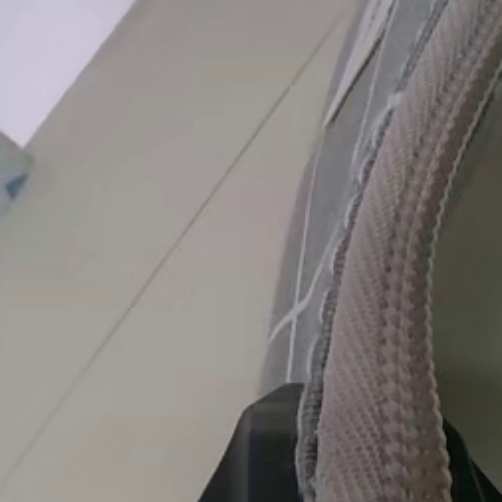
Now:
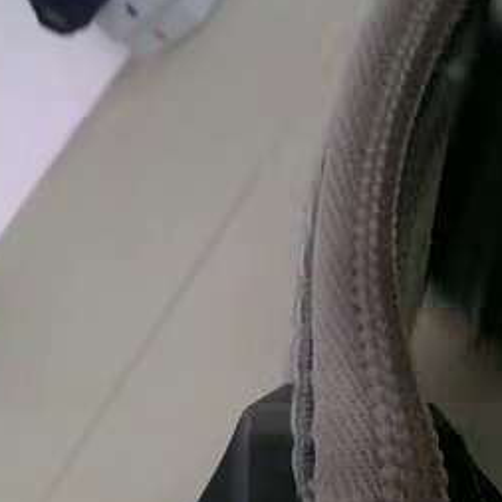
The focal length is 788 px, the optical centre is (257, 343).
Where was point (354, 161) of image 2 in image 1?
moved
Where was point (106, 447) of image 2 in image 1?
[169, 285]
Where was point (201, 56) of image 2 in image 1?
out of view
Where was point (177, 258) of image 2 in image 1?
[242, 115]
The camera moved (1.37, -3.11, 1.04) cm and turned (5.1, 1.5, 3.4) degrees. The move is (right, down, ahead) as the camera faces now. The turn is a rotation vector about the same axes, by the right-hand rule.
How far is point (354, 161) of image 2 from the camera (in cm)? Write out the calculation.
In image 1: it moved, so can't triangulate
Estimated depth ≈ 6.7 cm
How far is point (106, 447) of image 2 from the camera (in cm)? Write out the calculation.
In image 1: (169, 285)
Lens distortion: small
Without the rotation = (169, 285) rotated by (-5.1, -1.5, -3.4) degrees = (147, 361)
Disparity in y = 361 − 447 = -86 px
Pixels from centre = 361 − 343 = 18 px
Depth = (focal length × move down − pixels from centre × move ahead) / disparity = (788 × (-3.11) − 18 × 1.04) / (-86) = (-2450.68 − 18.72) / (-86) = -2469.4 / (-86) = 28.7 cm
